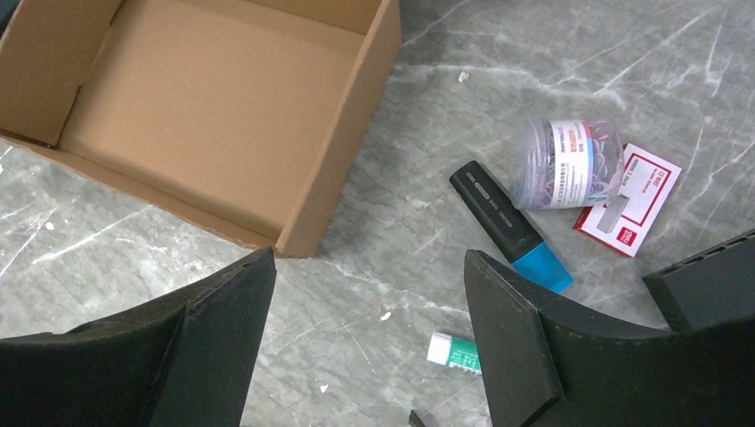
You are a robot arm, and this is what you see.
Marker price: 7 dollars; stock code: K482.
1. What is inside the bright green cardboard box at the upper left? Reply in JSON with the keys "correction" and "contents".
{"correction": "The cardboard box is brown, not bright green.", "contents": "The part in view looks empty."}
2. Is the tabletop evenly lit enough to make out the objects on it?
Yes, clearly lit.
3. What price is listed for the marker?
The marker is listed at 7 dollars.
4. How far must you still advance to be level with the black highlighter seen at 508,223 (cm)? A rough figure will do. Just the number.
8
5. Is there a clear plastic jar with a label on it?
Yes, there is.
